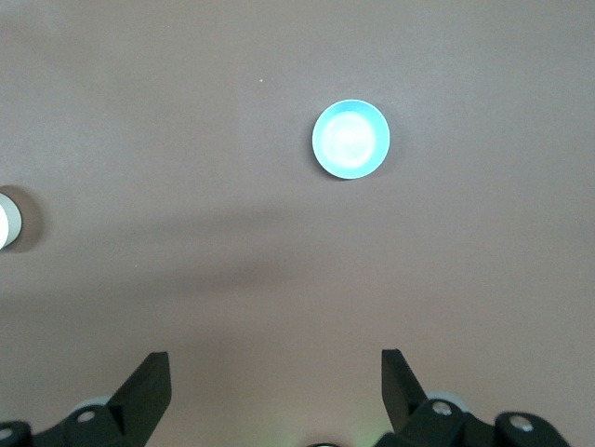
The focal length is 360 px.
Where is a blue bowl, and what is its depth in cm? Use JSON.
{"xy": [350, 135], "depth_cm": 59.5}
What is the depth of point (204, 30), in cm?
57.3
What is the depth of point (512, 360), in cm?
66.2
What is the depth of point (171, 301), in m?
0.660
